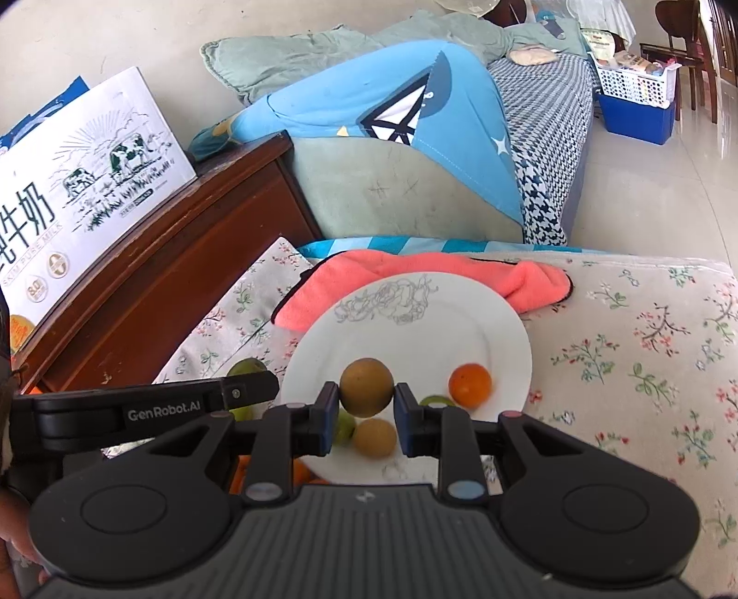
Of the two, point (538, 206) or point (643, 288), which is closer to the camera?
point (643, 288)

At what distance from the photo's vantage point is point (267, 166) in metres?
0.449

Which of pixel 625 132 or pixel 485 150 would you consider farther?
pixel 625 132

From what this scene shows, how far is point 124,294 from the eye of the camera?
0.323 m

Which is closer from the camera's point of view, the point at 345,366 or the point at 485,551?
the point at 485,551

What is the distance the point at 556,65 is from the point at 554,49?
250 millimetres

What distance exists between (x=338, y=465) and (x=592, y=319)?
23.5 centimetres

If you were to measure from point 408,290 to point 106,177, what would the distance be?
390 mm

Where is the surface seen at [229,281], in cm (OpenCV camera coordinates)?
(-18.1, -3.9, 43.6)

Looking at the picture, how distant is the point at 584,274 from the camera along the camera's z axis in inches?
11.07

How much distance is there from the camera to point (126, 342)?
333 millimetres

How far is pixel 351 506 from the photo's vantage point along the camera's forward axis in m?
0.053

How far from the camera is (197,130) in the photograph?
67.2 cm

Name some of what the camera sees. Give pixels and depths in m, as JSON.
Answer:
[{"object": "floral-print cushion", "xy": [646, 350], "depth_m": 0.201}, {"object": "coral towel", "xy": [454, 264], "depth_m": 0.326}, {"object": "orange", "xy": [469, 385], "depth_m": 0.215}, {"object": "round brown fruit", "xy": [367, 387], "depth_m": 0.137}]

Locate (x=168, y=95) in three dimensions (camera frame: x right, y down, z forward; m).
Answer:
(-0.464, -0.508, 0.594)

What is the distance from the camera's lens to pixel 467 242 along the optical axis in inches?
15.74

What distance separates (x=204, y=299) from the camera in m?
0.409

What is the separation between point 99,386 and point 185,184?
0.946 ft
